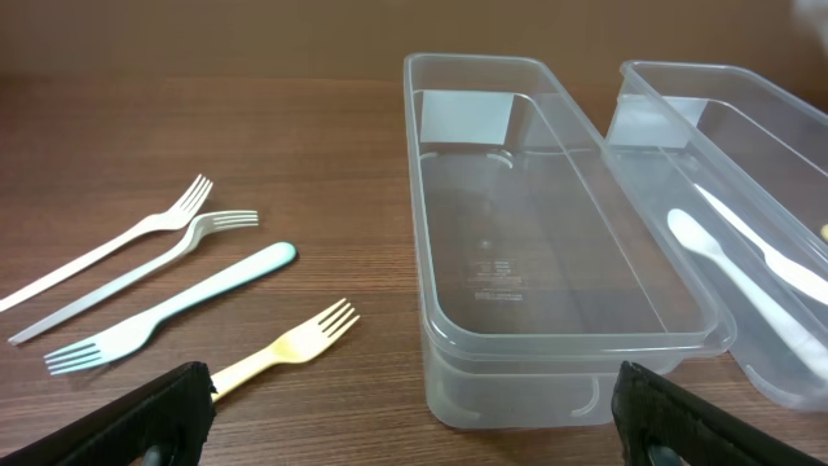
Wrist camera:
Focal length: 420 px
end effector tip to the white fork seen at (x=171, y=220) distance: 12.4 inches.
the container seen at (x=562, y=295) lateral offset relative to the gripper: Right by 4.2 inches.
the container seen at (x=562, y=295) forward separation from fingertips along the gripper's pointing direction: 7.4 inches.
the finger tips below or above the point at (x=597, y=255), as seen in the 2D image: Below.
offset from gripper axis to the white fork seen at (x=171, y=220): Left by 7.8 inches, down by 2.6 inches.
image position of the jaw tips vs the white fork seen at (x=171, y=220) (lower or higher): Lower.
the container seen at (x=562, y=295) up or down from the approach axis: Down.
